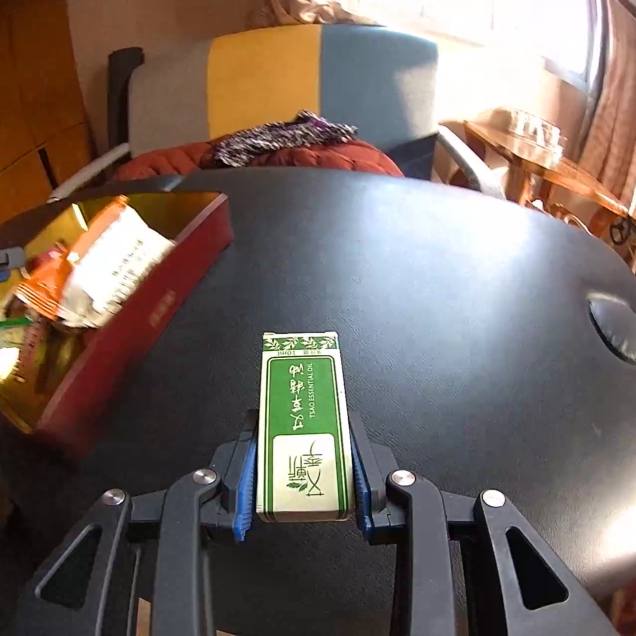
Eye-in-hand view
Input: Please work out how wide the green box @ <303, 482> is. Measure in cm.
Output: 3.0 centimetres
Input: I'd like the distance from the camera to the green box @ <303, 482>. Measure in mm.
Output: 85 millimetres
